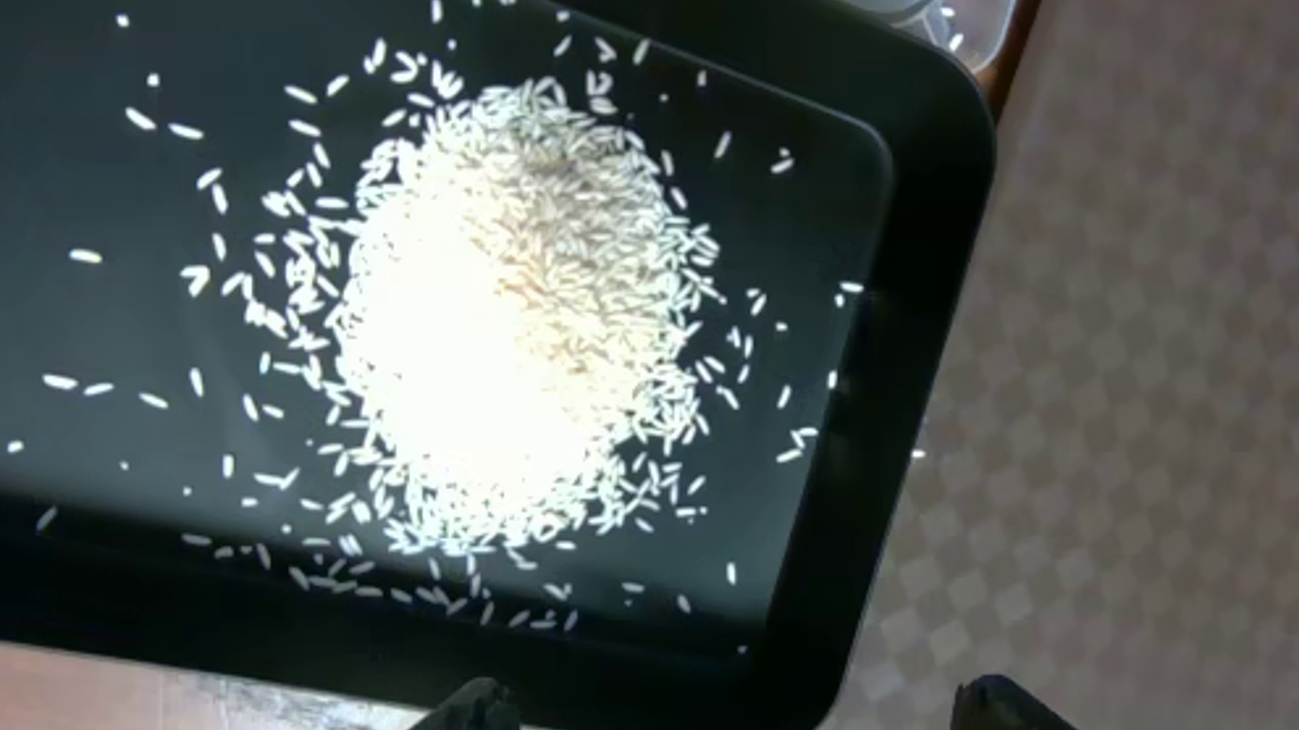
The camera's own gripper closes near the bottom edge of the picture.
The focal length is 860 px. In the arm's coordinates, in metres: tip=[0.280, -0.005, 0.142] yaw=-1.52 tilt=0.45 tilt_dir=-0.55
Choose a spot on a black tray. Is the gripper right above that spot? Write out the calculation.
Black tray: pixel (27, 179)
Going straight down, the gripper lands at: (586, 492)
Gap right in the picture: about -0.130 m
Gap up in the picture: about 0.079 m
Picture right, in the arm's axes = (cos(yaw), sin(yaw)) = (cos(-1.52), sin(-1.52)) = (0.051, -0.999)
Picture up, in the arm's axes = (-sin(yaw), cos(yaw)) = (0.999, 0.051)
Move = gap right * picture right + gap up * picture up = -0.130 * (0.051, -0.999) + 0.079 * (0.999, 0.051) = (0.072, 0.134) m
Goal = tip + move = (0.280, -0.005) + (0.072, 0.134) = (0.352, 0.129) m
Length of the move = sqrt(0.072^2 + 0.134^2) = 0.152 m
Lined up (within 0.02 m)? 0.152 >= 0.02, so no
